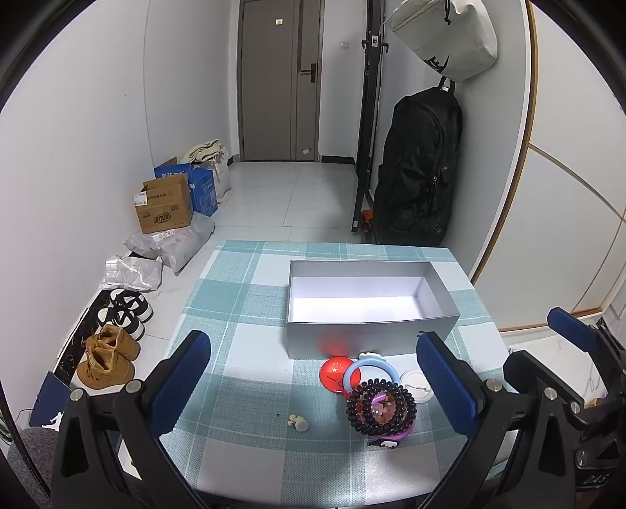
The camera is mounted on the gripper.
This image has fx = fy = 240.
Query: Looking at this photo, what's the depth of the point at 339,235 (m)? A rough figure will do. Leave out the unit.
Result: 1.27
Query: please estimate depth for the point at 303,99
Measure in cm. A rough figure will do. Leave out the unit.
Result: 198
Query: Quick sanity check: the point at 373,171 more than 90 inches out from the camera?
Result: No
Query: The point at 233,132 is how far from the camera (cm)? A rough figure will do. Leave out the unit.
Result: 217
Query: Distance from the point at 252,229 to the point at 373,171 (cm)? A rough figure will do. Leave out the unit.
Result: 81
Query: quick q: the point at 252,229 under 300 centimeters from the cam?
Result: Yes
